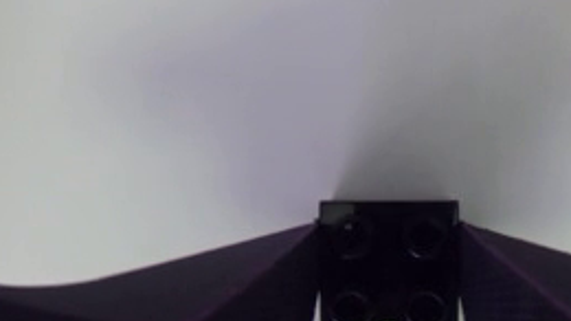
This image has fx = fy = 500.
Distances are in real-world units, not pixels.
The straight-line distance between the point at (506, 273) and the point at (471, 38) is 74 millimetres.
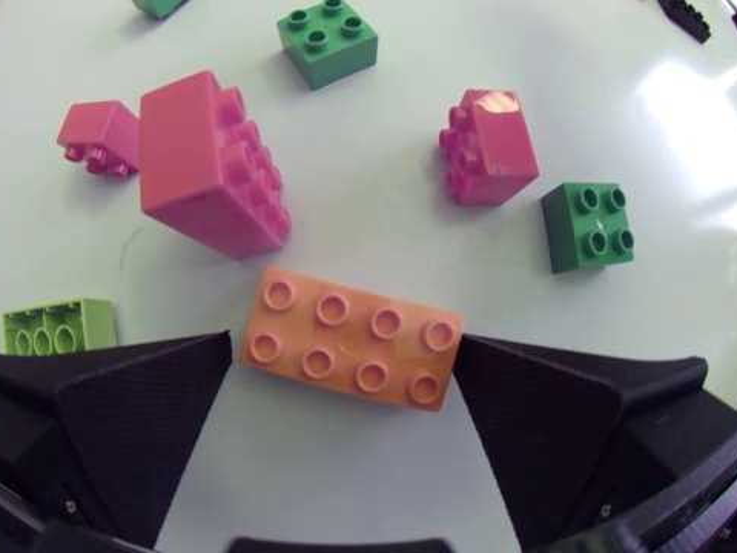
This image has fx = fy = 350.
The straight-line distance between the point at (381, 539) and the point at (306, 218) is 131 millimetres.
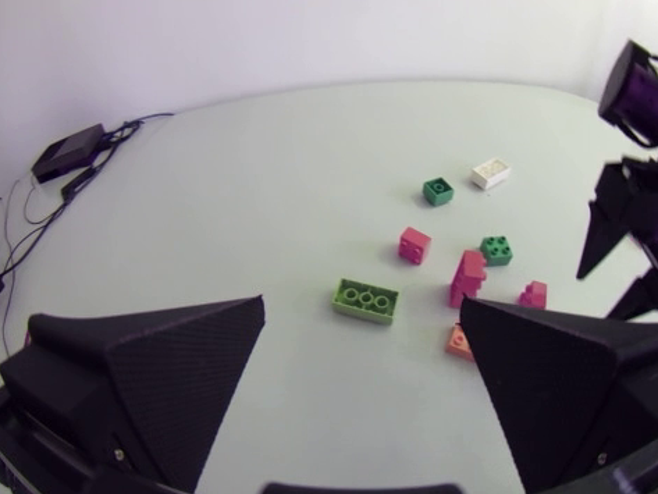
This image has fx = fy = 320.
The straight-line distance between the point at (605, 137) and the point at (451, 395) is 741 millimetres.
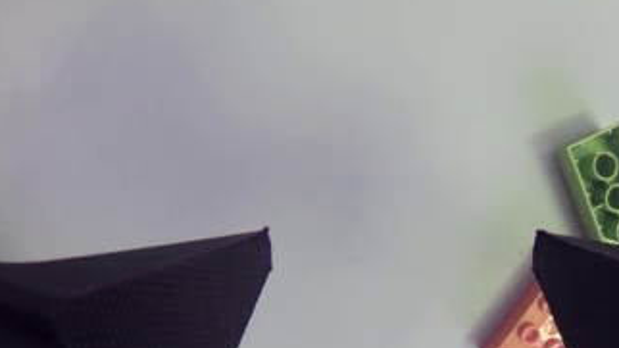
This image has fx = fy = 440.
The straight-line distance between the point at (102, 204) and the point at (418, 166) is 187 millimetres.
